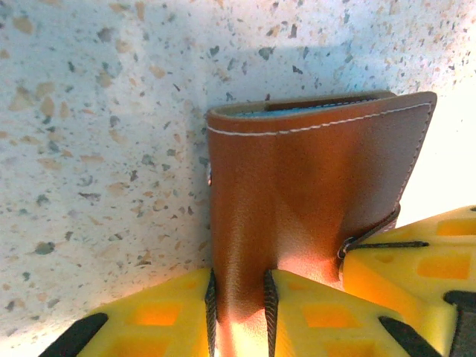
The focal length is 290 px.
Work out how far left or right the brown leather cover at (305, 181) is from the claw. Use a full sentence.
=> The sideways correction needed to align the end effector with the brown leather cover at (305, 181) is 16 millimeters to the right.
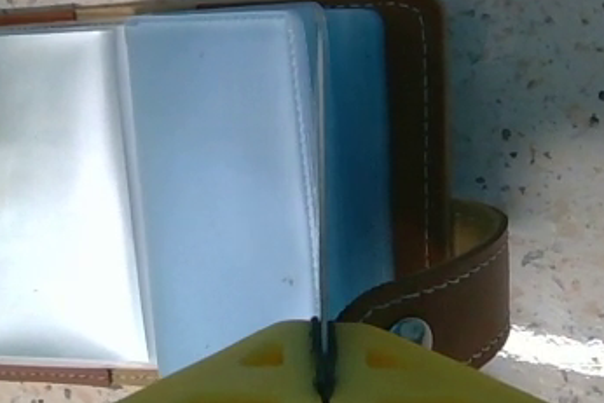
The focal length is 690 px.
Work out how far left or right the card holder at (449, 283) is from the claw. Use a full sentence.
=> The sideways correction needed to align the end effector with the card holder at (449, 283) is 20 millimeters to the right.
